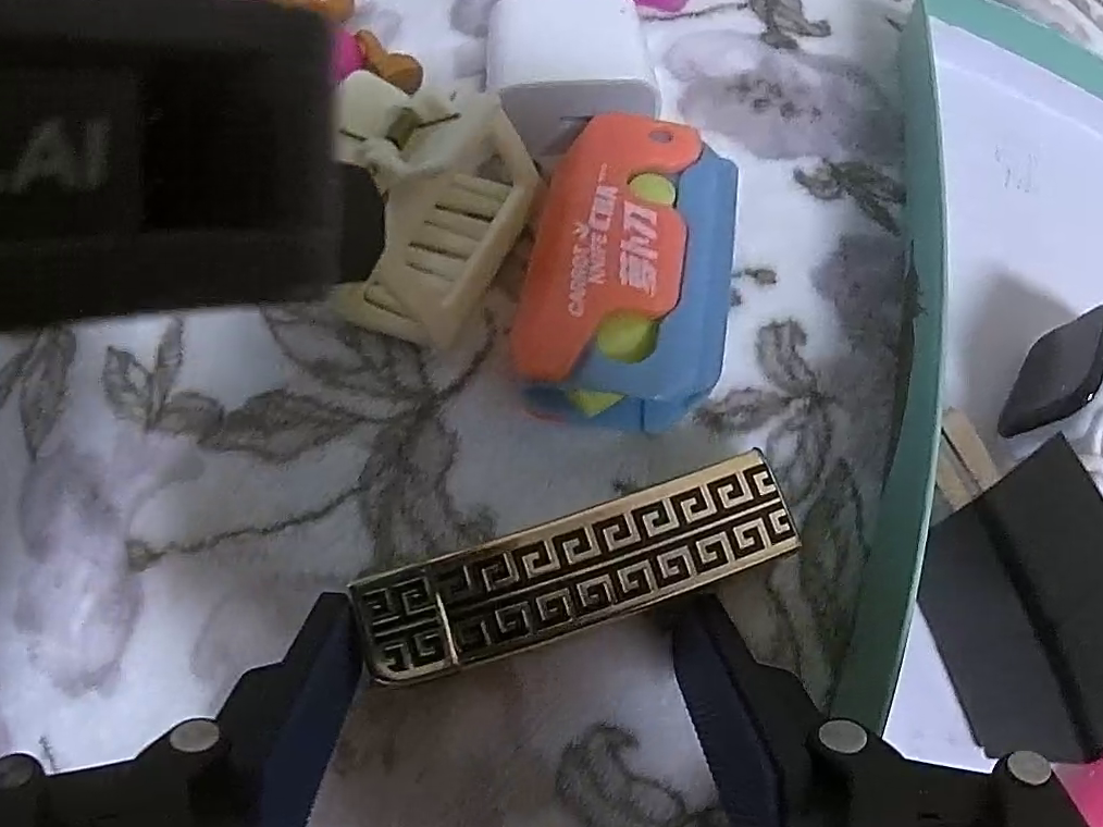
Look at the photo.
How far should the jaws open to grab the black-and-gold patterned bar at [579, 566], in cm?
2.0 cm.
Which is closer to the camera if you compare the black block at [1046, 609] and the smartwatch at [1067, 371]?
The black block.
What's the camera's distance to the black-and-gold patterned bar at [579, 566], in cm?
11.5 cm.
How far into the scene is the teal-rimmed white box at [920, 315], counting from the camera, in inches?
4.6 in.
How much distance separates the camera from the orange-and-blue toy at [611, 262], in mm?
125 mm.
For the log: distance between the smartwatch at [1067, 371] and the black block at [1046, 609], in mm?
56 mm.
